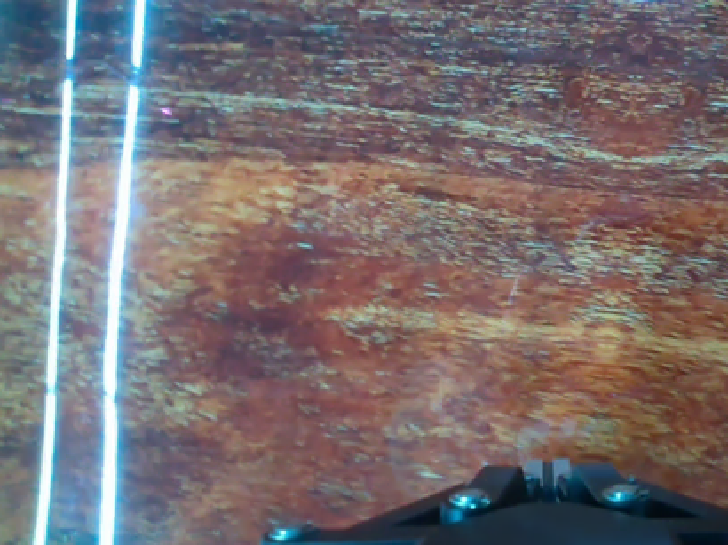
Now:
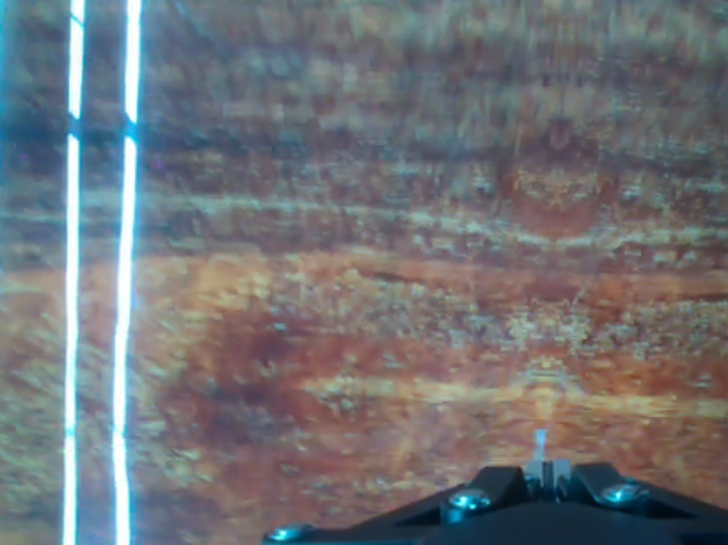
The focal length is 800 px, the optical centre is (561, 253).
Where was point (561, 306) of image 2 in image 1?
[633, 234]
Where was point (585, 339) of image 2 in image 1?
[658, 273]
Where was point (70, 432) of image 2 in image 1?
[52, 358]
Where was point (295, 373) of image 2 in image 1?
[320, 300]
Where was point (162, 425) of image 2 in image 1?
[162, 353]
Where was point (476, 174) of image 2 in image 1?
[540, 78]
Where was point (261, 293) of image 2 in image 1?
[284, 207]
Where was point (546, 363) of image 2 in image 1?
[611, 298]
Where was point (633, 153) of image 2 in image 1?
[724, 57]
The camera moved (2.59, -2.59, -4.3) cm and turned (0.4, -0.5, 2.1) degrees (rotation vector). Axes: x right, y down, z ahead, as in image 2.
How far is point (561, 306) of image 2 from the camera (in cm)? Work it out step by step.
Match in image 1: (633, 234)
Lens distortion: small
With the camera's turn undone = (633, 234) rotated by (-0.4, 0.5, -2.1) degrees = (639, 237)
Parallax in x = 639 - 561 = 78 px
Pixels from centre = 639 - 561 = 78 px
Depth = (focal length * move right - pixels from centre * move ahead) / parallax = (800 * 2.59 - 78 * (-4.3)) / 78 = (2072 - (-335.4)) / 78 = 2407.4 / 78 = 30.9 cm
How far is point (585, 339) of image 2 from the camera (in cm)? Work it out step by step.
Match in image 1: (658, 273)
Lens distortion: small
With the camera's turn undone = (658, 273) rotated by (-0.4, 0.5, -2.1) degrees = (666, 275)
Parallax in x = 666 - 585 = 81 px
Pixels from centre = 666 - 561 = 105 px
Depth = (focal length * move right - pixels from centre * move ahead) / parallax = (800 * 2.59 - 105 * (-4.3)) / 81 = (2072 - (-451.5)) / 81 = 2523.5 / 81 = 31.2 cm
